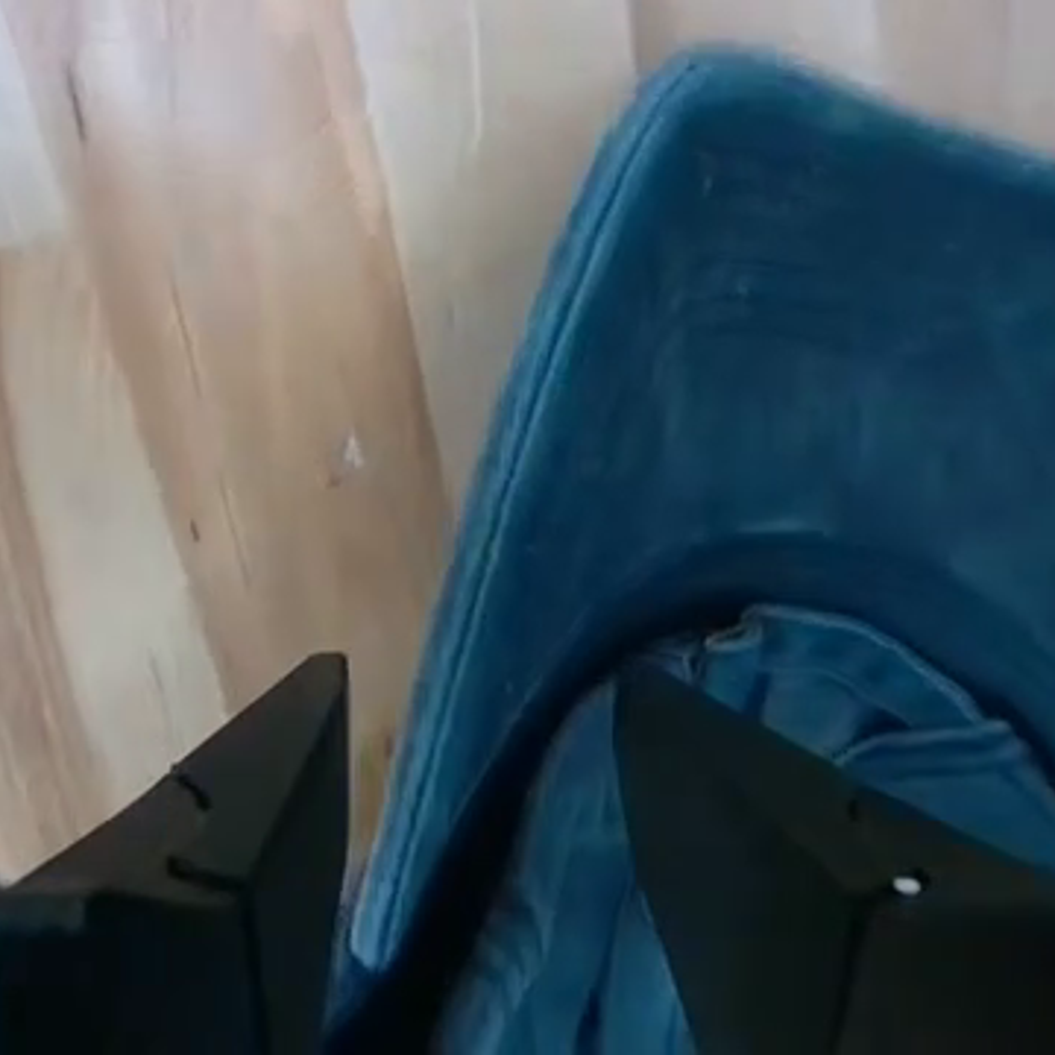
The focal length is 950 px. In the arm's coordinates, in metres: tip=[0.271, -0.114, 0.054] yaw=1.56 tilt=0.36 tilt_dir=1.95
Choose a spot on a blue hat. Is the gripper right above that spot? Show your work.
Blue hat: at (871, 528)
Spot straight below the gripper: (366, 587)
Gap right in the picture ~ 0.094 m
Gap up in the picture ~ 0.006 m
Picture right, in the arm's axes = (cos(yaw), sin(yaw)) = (cos(1.56), sin(1.56)) = (0.011, 1.000)
Picture up, in the arm's axes = (-sin(yaw), cos(yaw)) = (-1.000, 0.011)
Move = gap right * picture right + gap up * picture up = 0.094 * (0.011, 1.000) + 0.006 * (-1.000, 0.011) = (-0.005, 0.094) m
Target = tip + move = (0.271, -0.114) + (-0.005, 0.094) = (0.266, -0.020) m
Length of the move = sqrt((-0.005)**2 + 0.094**2) = 0.094 m
Lined up (within 0.02 m)? 0.094 >= 0.02, so no
